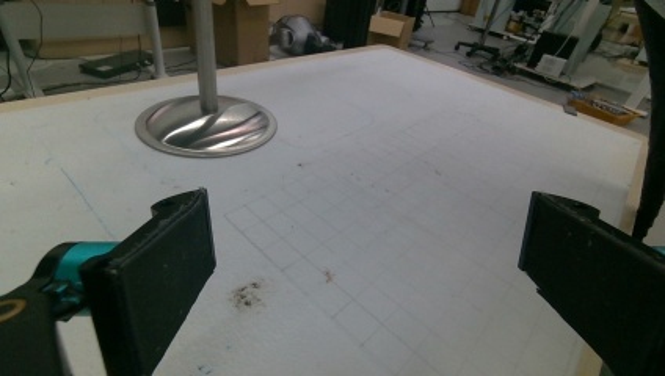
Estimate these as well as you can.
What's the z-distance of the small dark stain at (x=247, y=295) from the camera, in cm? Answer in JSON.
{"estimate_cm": 21.4}
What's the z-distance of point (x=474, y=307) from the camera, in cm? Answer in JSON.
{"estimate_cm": 23.2}
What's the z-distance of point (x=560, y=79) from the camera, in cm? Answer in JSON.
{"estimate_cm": 300.7}
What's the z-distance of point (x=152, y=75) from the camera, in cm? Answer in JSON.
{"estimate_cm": 194.4}
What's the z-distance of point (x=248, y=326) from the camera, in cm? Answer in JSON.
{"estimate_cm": 19.8}
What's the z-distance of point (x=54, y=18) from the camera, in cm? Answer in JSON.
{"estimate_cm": 152.3}
